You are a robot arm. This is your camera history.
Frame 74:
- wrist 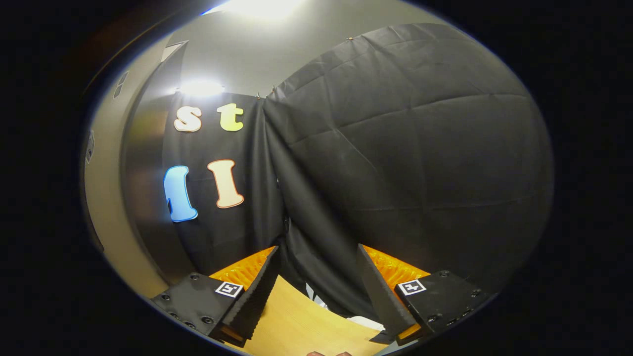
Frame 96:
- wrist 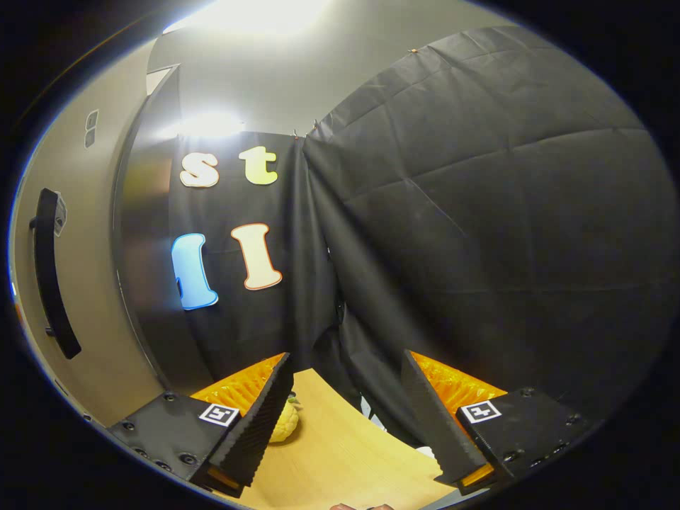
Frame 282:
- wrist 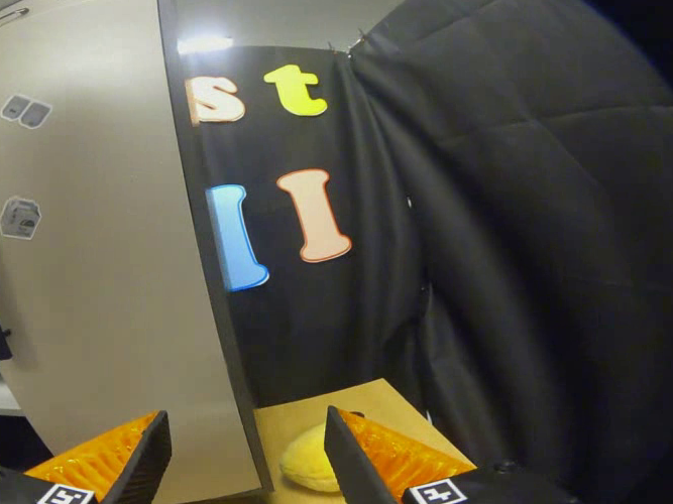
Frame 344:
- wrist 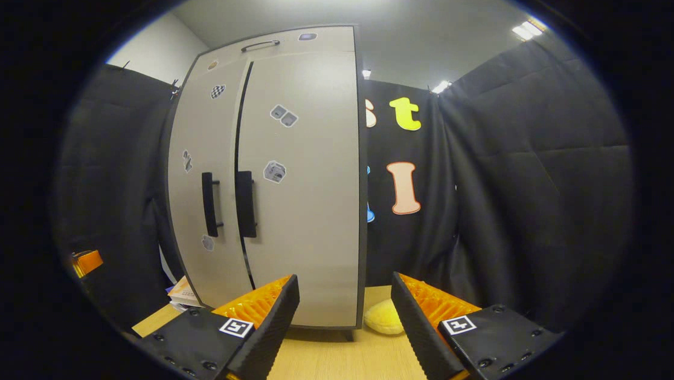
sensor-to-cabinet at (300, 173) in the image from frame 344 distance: 0.34 m
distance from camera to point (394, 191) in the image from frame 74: 0.50 m
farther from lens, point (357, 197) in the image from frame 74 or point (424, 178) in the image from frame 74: Point (357, 197) in the image from frame 74
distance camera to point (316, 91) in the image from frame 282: 1.07 m
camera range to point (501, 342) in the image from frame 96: 0.43 m
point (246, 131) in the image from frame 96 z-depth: 1.05 m
